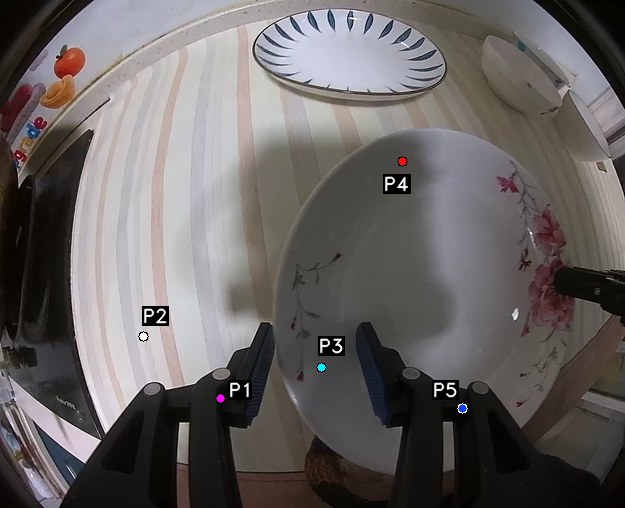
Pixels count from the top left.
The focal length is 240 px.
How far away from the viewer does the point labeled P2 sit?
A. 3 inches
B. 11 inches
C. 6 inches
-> C. 6 inches
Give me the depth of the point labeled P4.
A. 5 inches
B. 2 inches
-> A. 5 inches
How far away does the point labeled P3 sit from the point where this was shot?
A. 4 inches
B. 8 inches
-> A. 4 inches
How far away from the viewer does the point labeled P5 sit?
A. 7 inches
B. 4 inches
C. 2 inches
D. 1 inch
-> C. 2 inches
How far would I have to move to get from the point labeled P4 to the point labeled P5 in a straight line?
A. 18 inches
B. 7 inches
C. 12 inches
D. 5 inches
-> D. 5 inches
